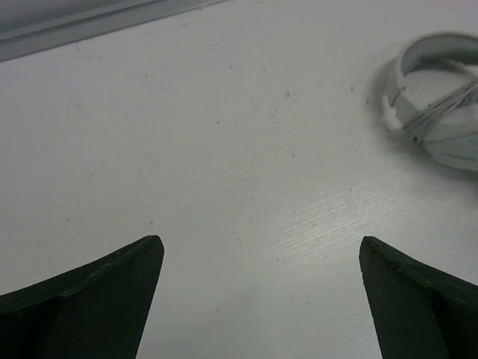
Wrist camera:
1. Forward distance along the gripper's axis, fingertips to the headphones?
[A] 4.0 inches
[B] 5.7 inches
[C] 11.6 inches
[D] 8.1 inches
D
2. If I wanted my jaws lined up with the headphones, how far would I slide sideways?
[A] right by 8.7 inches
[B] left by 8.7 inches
A
